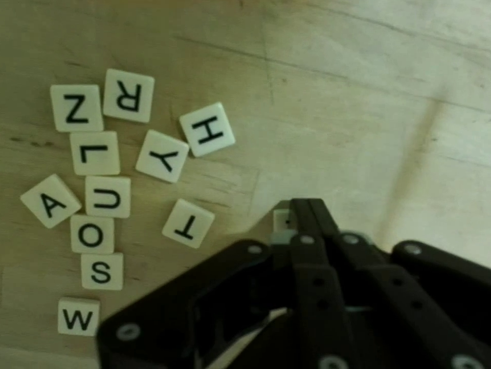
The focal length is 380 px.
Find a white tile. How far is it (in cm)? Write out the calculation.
Position in the image: (51, 201)
Edge pixels: (38, 184), (63, 220)
Apparent size = sqrt((63 - 38)^2 + (220 - 184)^2) = 44 px
True size ≈ 1.9 cm
Depth = focal length * true size / apparent size = 380 * 1.9 / 44 = 16.4 cm
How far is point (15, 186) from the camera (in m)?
0.16
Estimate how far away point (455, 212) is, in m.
0.18
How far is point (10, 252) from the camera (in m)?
0.17
